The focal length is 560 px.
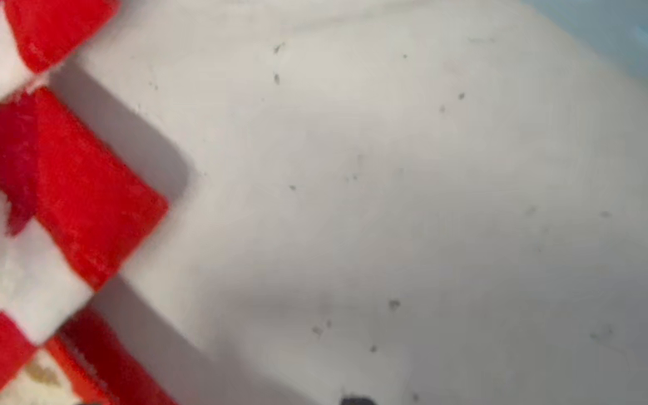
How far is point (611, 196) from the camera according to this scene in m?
0.120

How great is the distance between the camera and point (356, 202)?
123 mm

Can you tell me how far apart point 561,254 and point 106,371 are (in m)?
0.095

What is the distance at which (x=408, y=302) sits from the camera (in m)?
0.122

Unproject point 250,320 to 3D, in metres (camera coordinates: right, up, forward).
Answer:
(-0.016, -0.023, 0.123)

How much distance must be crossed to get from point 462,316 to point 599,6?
59 millimetres

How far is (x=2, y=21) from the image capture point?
0.114m

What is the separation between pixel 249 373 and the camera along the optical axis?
0.123 metres

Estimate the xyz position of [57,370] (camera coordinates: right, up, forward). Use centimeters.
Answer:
(-5.7, -3.3, 11.7)

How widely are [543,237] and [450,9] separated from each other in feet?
0.153

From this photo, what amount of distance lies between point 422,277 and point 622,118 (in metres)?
0.048

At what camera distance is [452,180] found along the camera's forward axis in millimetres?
122

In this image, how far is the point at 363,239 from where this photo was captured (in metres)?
0.123

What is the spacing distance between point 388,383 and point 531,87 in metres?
0.062

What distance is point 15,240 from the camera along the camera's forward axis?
0.115 m

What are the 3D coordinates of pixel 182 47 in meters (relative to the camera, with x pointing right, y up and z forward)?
(-0.033, 0.034, 0.126)

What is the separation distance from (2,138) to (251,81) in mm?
60

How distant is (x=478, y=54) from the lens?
0.122 metres
